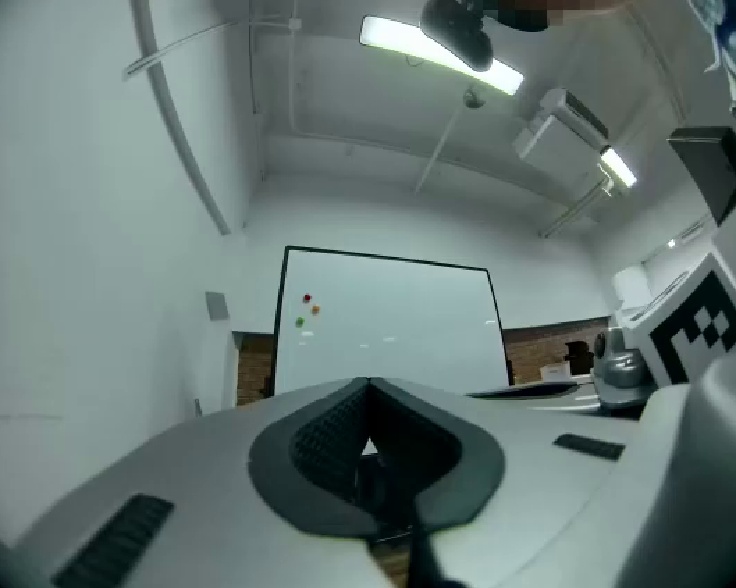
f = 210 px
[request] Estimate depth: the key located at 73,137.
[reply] There isn't a key in this view.
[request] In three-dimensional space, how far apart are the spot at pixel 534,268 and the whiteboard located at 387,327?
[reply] 249.3 centimetres
